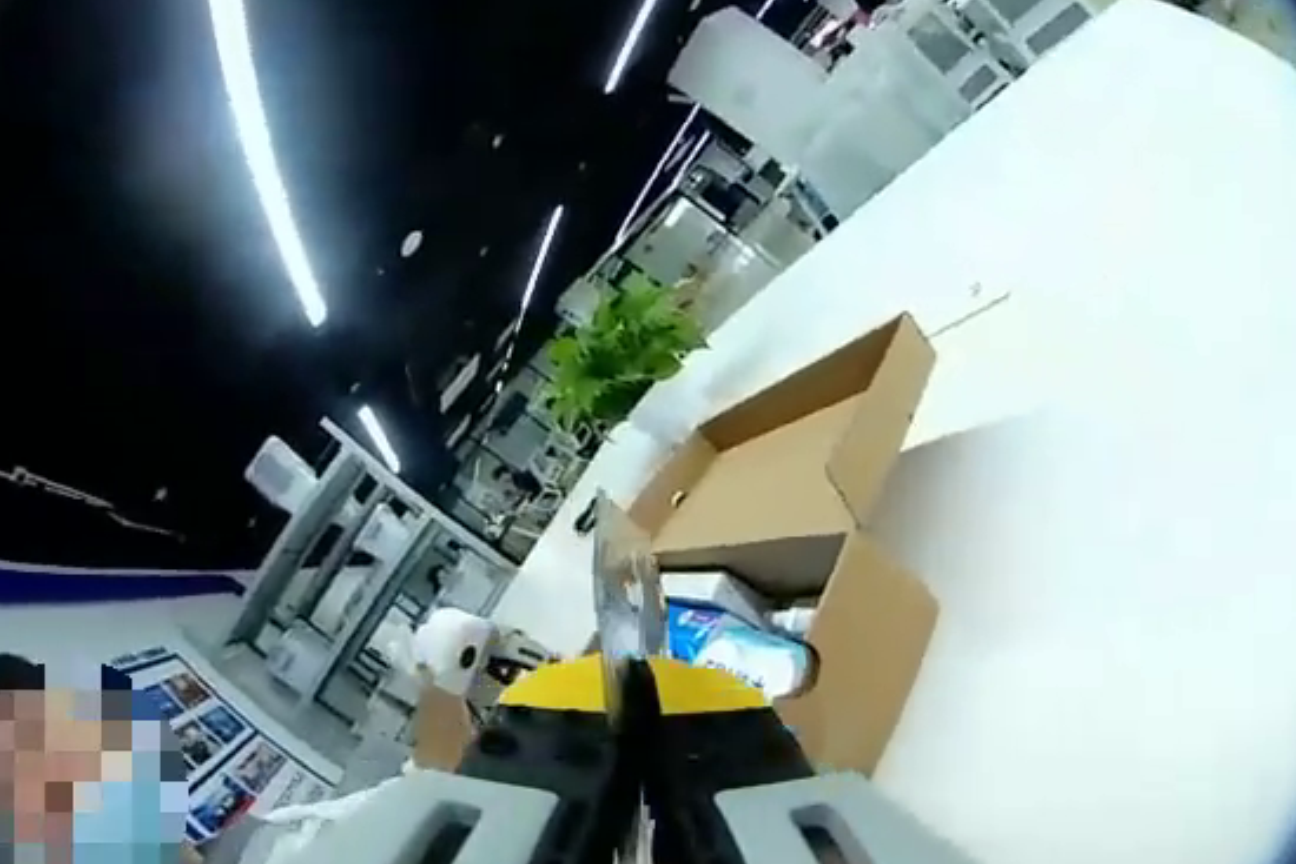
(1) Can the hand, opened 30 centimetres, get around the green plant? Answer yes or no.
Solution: yes
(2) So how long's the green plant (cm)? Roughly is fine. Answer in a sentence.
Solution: I'd put the green plant at 33 centimetres.
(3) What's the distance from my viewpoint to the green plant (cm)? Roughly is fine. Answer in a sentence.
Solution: The depth is 91 centimetres.
